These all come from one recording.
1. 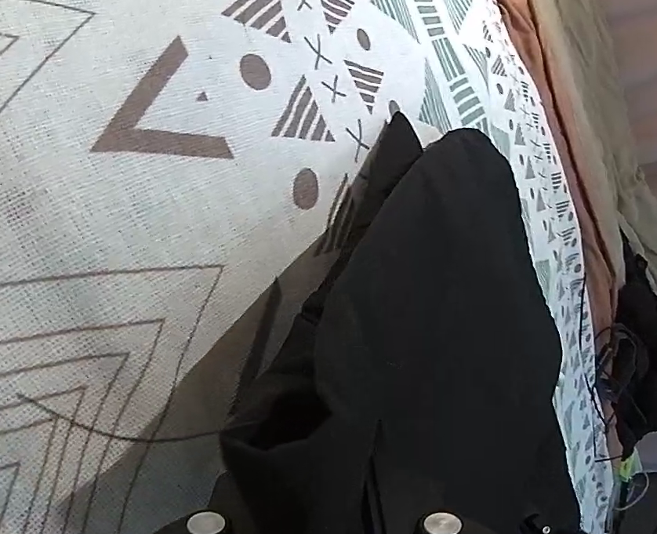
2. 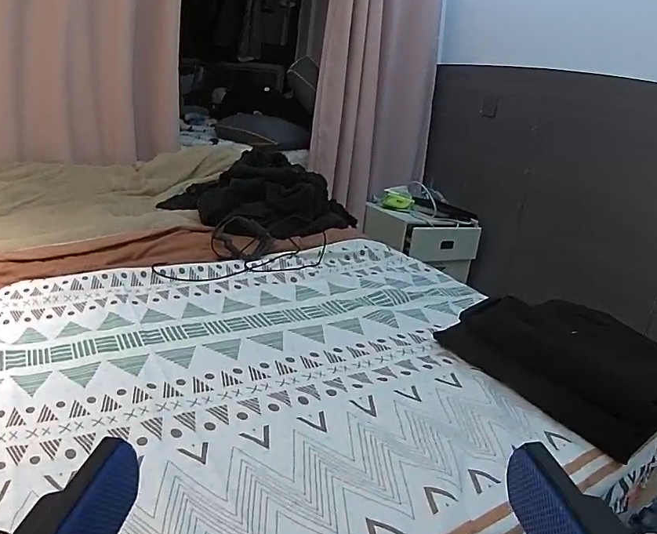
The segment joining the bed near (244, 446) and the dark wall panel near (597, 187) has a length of 1582 millimetres.
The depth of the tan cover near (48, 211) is 1232 millimetres.
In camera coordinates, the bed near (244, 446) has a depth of 515 millimetres.
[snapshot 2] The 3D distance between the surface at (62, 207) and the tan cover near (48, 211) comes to 52 millimetres.
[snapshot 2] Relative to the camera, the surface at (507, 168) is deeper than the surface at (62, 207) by 648 millimetres.
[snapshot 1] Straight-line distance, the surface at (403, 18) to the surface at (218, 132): 229 millimetres.
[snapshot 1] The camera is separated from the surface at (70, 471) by 90 millimetres.
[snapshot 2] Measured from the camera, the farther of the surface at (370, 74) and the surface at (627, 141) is the surface at (370, 74).
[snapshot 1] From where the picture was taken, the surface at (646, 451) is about 1571 millimetres away.
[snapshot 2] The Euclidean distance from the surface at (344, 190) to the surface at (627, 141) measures 1146 millimetres.
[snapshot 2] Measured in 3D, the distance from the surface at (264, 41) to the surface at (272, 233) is 1353 millimetres.
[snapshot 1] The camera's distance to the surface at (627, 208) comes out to 1074 millimetres.
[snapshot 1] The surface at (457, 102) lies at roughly 374 millimetres from the camera.
